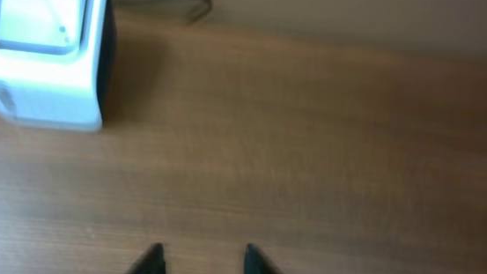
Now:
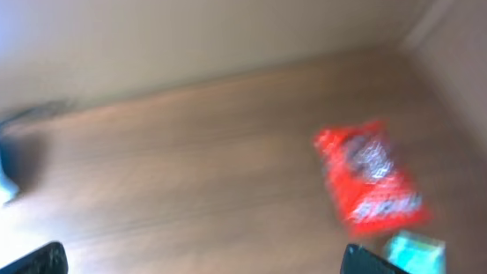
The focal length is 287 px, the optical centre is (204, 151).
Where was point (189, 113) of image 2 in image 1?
[386, 91]
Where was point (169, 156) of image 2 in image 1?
[357, 146]
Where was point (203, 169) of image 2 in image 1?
[412, 184]
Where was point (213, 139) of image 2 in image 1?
[424, 142]
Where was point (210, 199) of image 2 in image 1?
[424, 238]
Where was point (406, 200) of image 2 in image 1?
out of view
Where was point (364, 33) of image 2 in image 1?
out of view
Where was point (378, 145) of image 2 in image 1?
out of view
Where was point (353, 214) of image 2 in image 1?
out of view
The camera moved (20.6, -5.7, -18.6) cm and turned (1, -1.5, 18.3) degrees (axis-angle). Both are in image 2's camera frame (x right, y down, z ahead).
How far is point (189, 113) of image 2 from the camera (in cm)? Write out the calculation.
In image 1: (386, 91)
Lens distortion: small
Corrected for the turn = (386, 91) rotated by (-1, 1.5, -18.3) degrees = (368, 39)
Disparity in x = 368 − 189 = 179 px
Pixels from centre = 368 − 204 = 164 px
Depth = (focal length × move right − pixels from centre × move ahead) ÷ disparity = (287 × 20.6 − 164 × (-18.6)) ÷ 179 = (5912.2 − (-3050.4)) ÷ 179 = 8962.6 ÷ 179 = 50.1 cm
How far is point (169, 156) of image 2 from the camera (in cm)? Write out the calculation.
In image 1: (357, 146)
Lens distortion: small
Corrected for the turn = (357, 146) rotated by (-1, 1.5, -18.3) degrees = (358, 101)
Disparity in x = 358 − 169 = 189 px
Pixels from centre = 358 − 204 = 154 px
Depth = (focal length × move right − pixels from centre × move ahead) ÷ disparity = (287 × 20.6 − 154 × (-18.6)) ÷ 189 = (5912.2 − (-2864.4)) ÷ 189 = 8776.6 ÷ 189 = 46.4 cm
